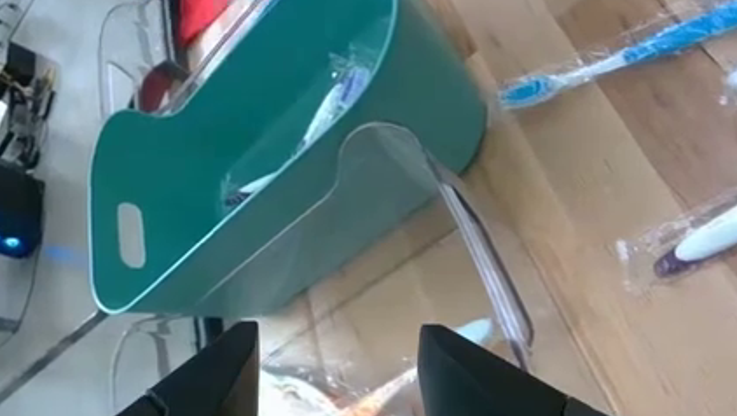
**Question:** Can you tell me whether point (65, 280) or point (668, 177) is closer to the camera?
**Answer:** Point (668, 177)

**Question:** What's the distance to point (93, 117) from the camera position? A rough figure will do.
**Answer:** 304 centimeters

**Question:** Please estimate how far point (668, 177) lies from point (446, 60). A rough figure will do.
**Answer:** 12 centimeters

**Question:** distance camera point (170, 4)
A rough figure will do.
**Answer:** 67 centimeters

